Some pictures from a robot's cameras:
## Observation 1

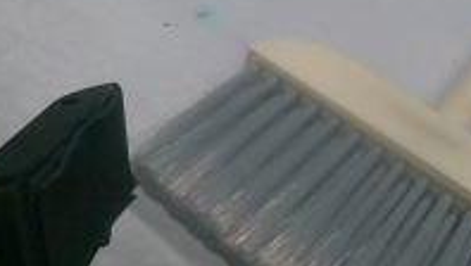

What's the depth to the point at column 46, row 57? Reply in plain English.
The point at column 46, row 57 appears at a camera distance of 21.1 cm.
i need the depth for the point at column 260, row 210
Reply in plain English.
Relative to the camera, the point at column 260, row 210 sits at a depth of 16.4 cm.
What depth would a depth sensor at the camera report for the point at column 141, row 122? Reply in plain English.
As far as I can tell, the point at column 141, row 122 is 19.7 cm from the camera.
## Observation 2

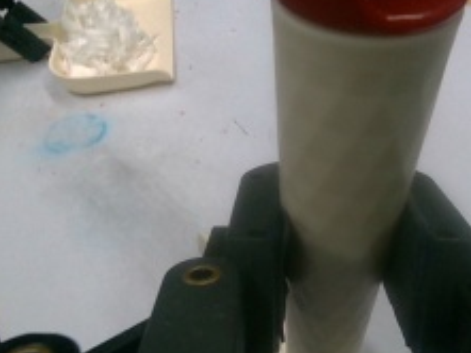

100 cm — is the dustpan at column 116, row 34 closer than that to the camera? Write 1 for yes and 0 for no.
1
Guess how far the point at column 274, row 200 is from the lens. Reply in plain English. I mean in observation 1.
The picture puts the point at column 274, row 200 at a depth of 16.7 cm.
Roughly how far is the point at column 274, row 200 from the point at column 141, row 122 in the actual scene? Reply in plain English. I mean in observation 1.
The straight-line distance between the point at column 274, row 200 and the point at column 141, row 122 is 6.2 cm.
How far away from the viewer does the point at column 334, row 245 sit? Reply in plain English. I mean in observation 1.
The estimated depth of the point at column 334, row 245 from the camera is 15.9 cm.
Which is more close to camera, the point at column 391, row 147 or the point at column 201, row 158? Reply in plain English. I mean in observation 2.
Out of the point at column 391, row 147 and the point at column 201, row 158, closest to the camera is the point at column 391, row 147.
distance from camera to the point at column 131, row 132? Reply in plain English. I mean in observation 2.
The range from the camera to the point at column 131, row 132 is 38.1 cm.
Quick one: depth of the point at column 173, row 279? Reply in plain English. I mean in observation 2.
Relative to the camera, the point at column 173, row 279 sits at a depth of 7.1 cm.
